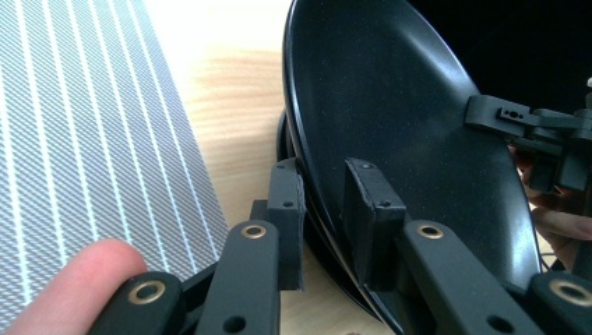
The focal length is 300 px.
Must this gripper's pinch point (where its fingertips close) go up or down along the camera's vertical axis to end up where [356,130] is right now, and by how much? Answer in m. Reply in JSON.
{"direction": "up", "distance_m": 0.027}

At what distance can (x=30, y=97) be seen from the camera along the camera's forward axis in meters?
0.155

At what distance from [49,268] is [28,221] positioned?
0.076 ft

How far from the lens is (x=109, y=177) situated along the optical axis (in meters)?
0.154

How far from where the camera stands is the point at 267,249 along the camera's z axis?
0.064 metres

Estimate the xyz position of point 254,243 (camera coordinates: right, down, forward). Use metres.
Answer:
(-0.009, 0.017, 0.066)

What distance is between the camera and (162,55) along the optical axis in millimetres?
214

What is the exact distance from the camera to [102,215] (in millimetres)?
144

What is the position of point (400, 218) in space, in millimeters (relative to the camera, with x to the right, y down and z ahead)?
(26, 13, 74)

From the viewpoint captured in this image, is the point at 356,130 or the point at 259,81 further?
the point at 259,81

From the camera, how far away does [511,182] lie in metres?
0.209

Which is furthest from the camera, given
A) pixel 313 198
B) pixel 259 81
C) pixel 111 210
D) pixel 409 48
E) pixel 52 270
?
pixel 259 81

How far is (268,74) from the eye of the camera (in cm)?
26.6

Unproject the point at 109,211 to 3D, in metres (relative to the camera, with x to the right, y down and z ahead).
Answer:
(-0.090, 0.022, 0.146)

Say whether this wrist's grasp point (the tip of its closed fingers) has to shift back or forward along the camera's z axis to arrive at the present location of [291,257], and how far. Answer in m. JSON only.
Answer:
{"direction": "back", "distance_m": 0.035}

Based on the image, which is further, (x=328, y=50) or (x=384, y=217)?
(x=328, y=50)

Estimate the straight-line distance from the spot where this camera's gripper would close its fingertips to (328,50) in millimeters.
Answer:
87

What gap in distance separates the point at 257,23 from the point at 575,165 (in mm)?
293

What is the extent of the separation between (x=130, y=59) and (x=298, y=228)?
18.5cm

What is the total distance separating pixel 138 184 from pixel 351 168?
119 millimetres

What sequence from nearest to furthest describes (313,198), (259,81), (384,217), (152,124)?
(384,217) → (313,198) → (152,124) → (259,81)

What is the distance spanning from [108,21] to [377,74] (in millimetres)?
185

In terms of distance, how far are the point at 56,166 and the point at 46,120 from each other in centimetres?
2.8

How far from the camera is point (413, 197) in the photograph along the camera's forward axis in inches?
6.81

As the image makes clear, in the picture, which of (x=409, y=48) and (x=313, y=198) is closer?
(x=313, y=198)

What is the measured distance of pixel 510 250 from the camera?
18.3 cm

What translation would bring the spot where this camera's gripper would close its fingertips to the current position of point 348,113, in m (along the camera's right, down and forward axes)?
(0.019, -0.036, 0.052)
